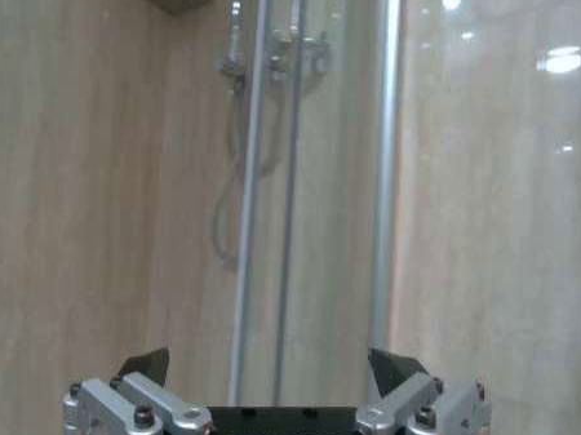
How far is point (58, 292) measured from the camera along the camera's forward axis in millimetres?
1209

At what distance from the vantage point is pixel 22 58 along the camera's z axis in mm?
1118

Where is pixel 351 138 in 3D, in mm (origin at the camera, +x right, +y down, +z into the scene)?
(152, -149, 1086)

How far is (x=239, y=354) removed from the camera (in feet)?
2.246

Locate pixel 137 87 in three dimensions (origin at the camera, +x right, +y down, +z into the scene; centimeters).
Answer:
(-53.5, -34.2, 142.9)

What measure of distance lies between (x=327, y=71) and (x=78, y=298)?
90.9cm

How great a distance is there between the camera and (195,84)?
1441 millimetres

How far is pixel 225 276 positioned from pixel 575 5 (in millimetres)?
937

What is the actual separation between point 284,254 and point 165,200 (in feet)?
2.815

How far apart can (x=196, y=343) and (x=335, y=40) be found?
0.777 m

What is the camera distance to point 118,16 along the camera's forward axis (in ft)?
4.482

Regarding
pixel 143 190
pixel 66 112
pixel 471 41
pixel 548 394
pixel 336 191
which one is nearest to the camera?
pixel 548 394

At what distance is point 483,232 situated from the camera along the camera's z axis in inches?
35.03

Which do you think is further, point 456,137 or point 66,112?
point 66,112

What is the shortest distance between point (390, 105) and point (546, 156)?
0.318 metres

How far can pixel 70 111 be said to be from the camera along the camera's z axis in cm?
123.7

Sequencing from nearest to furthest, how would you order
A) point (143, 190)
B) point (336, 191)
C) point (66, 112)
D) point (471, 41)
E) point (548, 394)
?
point (548, 394), point (471, 41), point (336, 191), point (66, 112), point (143, 190)

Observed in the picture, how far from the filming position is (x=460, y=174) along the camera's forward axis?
3.036 ft

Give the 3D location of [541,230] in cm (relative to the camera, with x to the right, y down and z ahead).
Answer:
(46.7, 1.8, 83.6)

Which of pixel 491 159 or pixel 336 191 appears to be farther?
pixel 336 191

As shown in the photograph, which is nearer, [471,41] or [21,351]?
[471,41]

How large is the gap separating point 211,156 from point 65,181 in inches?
17.80

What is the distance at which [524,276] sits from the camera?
0.843 m
